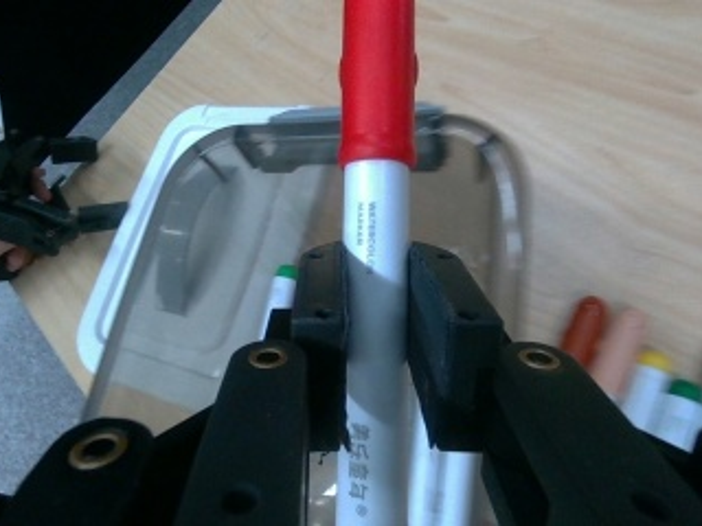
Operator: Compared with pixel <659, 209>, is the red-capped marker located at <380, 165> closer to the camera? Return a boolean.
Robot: True
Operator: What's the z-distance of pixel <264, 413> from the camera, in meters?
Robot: Approx. 0.061 m
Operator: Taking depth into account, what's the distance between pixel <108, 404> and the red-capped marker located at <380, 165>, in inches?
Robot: Approx. 6.5 in
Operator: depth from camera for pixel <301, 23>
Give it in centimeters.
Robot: Approx. 42.7 cm
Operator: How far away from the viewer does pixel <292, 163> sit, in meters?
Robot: Approx. 0.235 m
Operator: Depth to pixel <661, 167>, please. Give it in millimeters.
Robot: Approx. 286 mm
